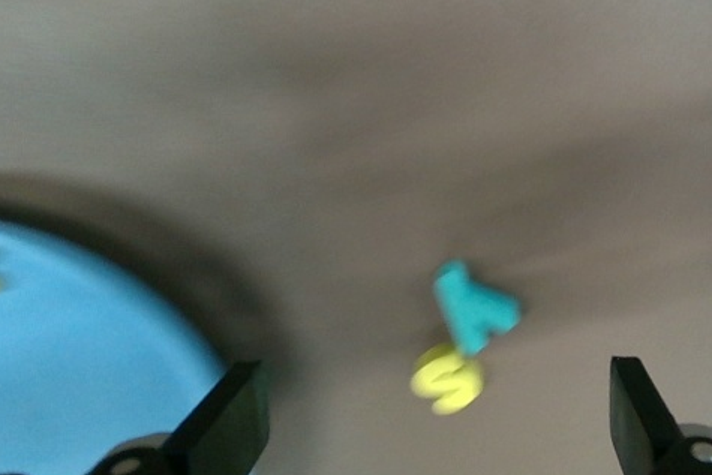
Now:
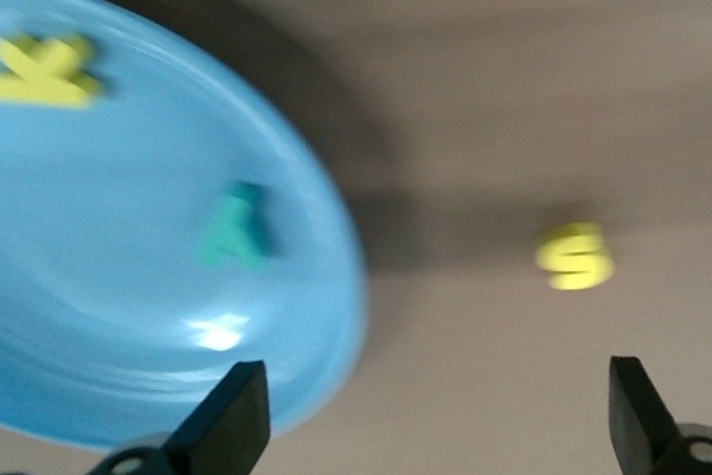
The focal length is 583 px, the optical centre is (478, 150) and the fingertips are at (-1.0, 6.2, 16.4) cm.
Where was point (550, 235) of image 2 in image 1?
[424, 360]
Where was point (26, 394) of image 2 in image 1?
out of view
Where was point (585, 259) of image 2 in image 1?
[455, 379]
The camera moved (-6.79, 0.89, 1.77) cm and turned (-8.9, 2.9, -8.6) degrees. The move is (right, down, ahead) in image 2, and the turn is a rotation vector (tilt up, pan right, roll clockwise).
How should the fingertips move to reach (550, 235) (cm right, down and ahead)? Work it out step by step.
Match in image 1: (424, 360)
Lens distortion: small
Corrected for the turn = (424, 360) rotated by (8.9, -2.9, 8.6) degrees = (374, 252)
Shift in x = 374 - 550 = -176 px
Pixels from centre = 374 - 478 = -104 px
Depth = (focal length * move right - pixels from centre * move ahead) / shift = (583 * (-6.79) - (-104) * 1.77) / (-176) = (-3958.57 - (-184.08)) / (-176) = -3774.49 / (-176) = 21.4 cm
Right of the camera = (x - centre x) * depth / focal length = (550 - 478) * 21.4 / 583 = 2.6 cm
Down from the camera = (y - centre y) * depth / focal length = (235 - 150) * 21.4 / 583 = 3.1 cm
From the fingertips = (right, down, depth) - fingertips = (2.6, 3.1, 21.4) - (-1.0, 6.2, 16.4) = (3.6, -3.1, 5.0) cm
Is that point where the fingertips would close? no
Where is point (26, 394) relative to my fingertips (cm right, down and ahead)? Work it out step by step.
Match in image 1: out of view, so can't triangulate
Estimated depth ≈ 24.2 cm
Right of the camera ≈ -19.0 cm
Down from the camera ≈ 10.3 cm
From the fingertips = (right, down, depth) - fingertips = (-19.0, 10.3, 24.2) - (-1.0, 6.2, 16.4) = (-18.0, 4.1, 7.8) cm
Is that point where the fingertips would close? no
